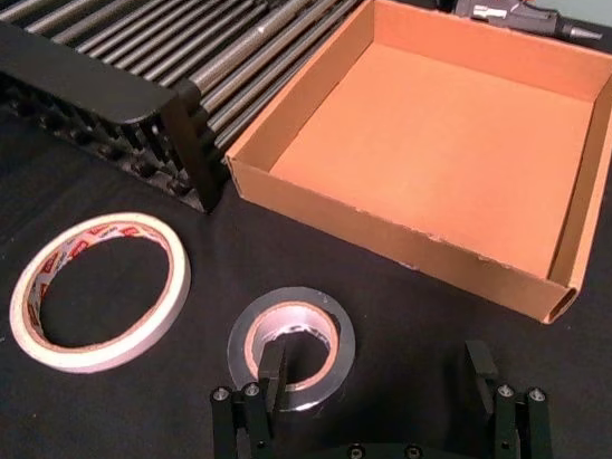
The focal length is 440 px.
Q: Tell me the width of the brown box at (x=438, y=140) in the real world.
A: 20.1 cm
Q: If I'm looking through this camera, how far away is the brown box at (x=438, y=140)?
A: 31.4 cm
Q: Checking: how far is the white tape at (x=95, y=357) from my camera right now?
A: 21.4 cm
